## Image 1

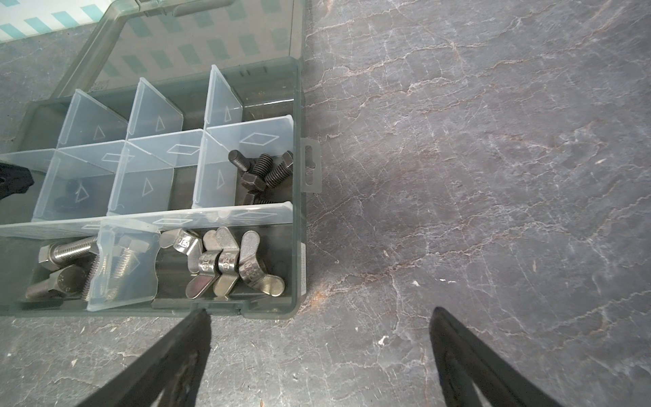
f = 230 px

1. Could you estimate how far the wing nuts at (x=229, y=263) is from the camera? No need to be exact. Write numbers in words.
nineteen centimetres
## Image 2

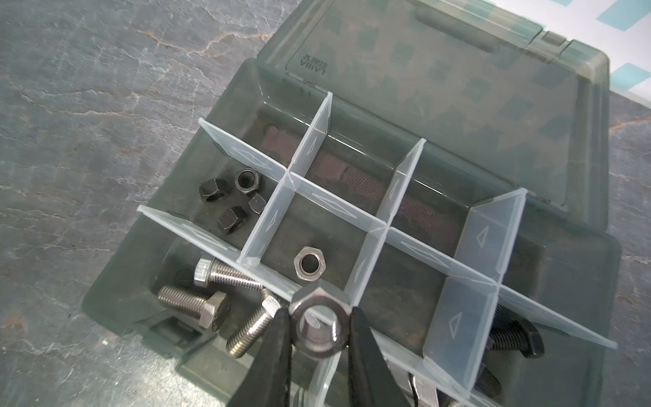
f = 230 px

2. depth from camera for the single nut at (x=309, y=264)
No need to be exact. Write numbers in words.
nineteen centimetres
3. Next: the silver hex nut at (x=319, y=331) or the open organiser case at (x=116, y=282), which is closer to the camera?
the silver hex nut
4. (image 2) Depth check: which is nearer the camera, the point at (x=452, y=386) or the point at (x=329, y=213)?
the point at (x=452, y=386)
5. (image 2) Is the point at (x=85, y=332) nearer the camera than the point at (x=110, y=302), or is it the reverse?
the point at (x=110, y=302)
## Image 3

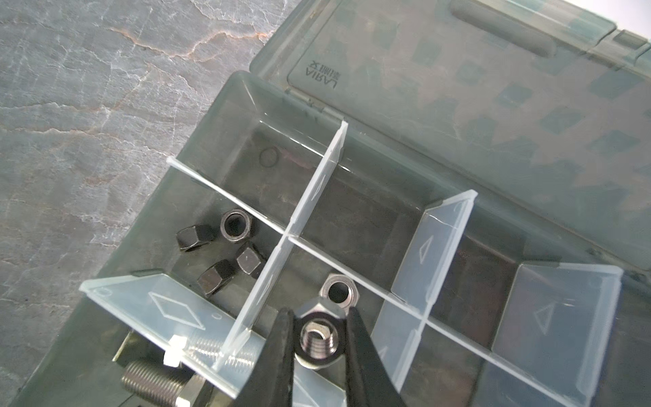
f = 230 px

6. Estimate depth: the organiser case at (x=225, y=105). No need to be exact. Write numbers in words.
fourteen centimetres
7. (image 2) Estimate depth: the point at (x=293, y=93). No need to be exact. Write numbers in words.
nineteen centimetres
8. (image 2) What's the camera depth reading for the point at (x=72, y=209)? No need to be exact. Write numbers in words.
twenty centimetres
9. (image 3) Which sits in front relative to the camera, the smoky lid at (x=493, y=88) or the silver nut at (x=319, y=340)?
the silver nut
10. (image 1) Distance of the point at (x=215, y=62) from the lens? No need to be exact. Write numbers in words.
twenty-eight centimetres
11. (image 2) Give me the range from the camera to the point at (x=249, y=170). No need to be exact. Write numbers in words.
nineteen centimetres
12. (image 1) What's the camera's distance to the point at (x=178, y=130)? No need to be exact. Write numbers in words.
twenty-five centimetres
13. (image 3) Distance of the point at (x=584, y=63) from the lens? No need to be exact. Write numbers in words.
nineteen centimetres
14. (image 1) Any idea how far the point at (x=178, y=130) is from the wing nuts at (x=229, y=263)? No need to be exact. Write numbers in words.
sixteen centimetres
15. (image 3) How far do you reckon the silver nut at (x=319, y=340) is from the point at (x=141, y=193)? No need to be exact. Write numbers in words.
seventeen centimetres
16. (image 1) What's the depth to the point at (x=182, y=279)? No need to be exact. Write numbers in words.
twenty-one centimetres
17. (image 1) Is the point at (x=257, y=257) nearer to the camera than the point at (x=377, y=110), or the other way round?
the point at (x=257, y=257)
